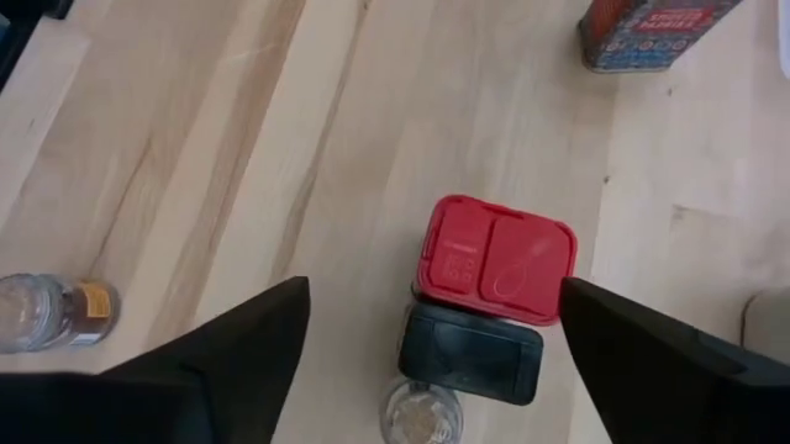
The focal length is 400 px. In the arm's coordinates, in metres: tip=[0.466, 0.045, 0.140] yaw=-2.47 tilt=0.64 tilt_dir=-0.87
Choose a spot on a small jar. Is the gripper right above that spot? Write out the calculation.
Small jar: at (420, 413)
Where the gripper would land: (425, 307)
Error right in the image ≈ -0.002 m
Error up in the image ≈ -0.046 m
Image right, in the arm's axes = (cos(yaw), sin(yaw)) = (cos(-2.47), sin(-2.47)) = (-0.783, -0.622)
Image up, in the arm's axes = (-sin(yaw), cos(yaw)) = (0.622, -0.783)
Move = error right × image right + error up × image up = -0.002 × (-0.783, -0.622) + (-0.046) × (0.622, -0.783) = (-0.027, 0.037) m
Target = tip + move = (0.466, 0.045) + (-0.027, 0.037) = (0.439, 0.082) m
Length of the move = √((-0.027)² + 0.037²) = 0.046 m
Lined up (within 0.02 m)? 0.046 ≥ 0.02, so no
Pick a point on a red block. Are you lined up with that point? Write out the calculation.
Red block: at (500, 262)
Where the gripper would land: (425, 307)
Error right in the image ≈ 0.033 m
Error up in the image ≈ 0.019 m
Image right, in the arm's axes = (cos(yaw), sin(yaw)) = (cos(-2.47), sin(-2.47)) = (-0.783, -0.622)
Image up, in the arm's axes = (-sin(yaw), cos(yaw)) = (0.622, -0.783)
Move = error right × image right + error up × image up = 0.033 × (-0.783, -0.622) + 0.019 × (0.622, -0.783) = (-0.014, -0.035) m
Target = tip + move = (0.466, 0.045) + (-0.014, -0.035) = (0.452, 0.010) m
Length of the move = √((-0.014)² + (-0.035)²) = 0.038 m
Lined up (within 0.02 m)? 0.038 ≥ 0.02, so no
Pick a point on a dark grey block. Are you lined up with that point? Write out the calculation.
Dark grey block: at (469, 352)
Where the gripper would land: (425, 307)
Error right in the image ≈ 0.017 m
Error up in the image ≈ -0.019 m
Image right, in the arm's axes = (cos(yaw), sin(yaw)) = (cos(-2.47), sin(-2.47)) = (-0.783, -0.622)
Image up, in the arm's axes = (-sin(yaw), cos(yaw)) = (0.622, -0.783)
Move = error right × image right + error up × image up = 0.017 × (-0.783, -0.622) + (-0.019) × (0.622, -0.783) = (-0.025, 0.004) m
Target = tip + move = (0.466, 0.045) + (-0.025, 0.004) = (0.441, 0.049) m
Length of the move = √((-0.025)² + 0.004²) = 0.025 m
Lined up (within 0.02 m)? 0.025 ≥ 0.02, so no
